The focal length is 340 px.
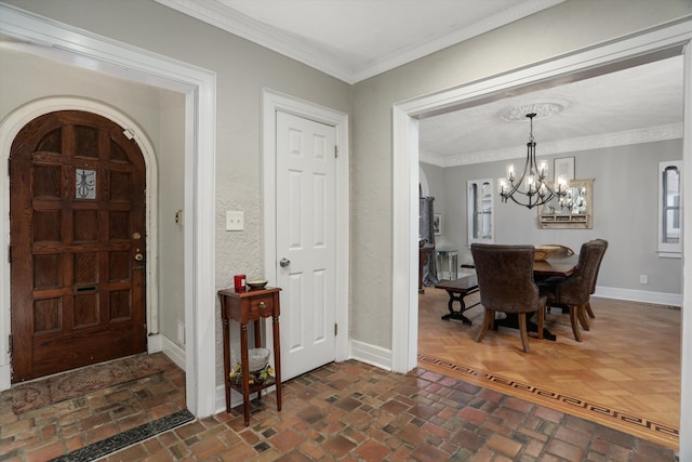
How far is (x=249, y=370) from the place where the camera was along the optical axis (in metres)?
2.22

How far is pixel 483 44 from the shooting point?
2.34m

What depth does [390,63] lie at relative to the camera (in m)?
2.81

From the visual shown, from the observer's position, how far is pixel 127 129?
9.95ft

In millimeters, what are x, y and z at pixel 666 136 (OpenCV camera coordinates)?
(4764, -1398, 5066)

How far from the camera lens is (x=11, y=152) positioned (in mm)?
2496

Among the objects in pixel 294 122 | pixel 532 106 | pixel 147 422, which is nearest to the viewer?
pixel 147 422

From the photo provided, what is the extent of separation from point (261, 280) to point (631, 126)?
582 cm

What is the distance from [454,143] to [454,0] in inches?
162

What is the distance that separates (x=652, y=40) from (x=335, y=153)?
2097 mm

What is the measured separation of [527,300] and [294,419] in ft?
7.83

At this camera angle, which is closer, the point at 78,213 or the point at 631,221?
the point at 78,213

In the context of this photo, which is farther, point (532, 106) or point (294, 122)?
point (532, 106)

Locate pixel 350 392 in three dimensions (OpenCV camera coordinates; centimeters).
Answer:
(4, 118, 249)

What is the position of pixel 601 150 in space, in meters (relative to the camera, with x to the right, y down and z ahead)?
(4.16, -1.30, 5.55)

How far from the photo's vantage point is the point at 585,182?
568cm

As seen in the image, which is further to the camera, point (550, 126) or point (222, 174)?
point (550, 126)

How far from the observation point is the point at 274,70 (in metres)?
2.55

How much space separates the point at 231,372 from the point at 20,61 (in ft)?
9.02

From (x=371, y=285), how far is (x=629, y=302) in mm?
4745

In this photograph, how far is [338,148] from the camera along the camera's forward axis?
3004 mm

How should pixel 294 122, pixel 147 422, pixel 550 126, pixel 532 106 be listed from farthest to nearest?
pixel 550 126
pixel 532 106
pixel 294 122
pixel 147 422

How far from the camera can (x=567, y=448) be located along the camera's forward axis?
186 centimetres
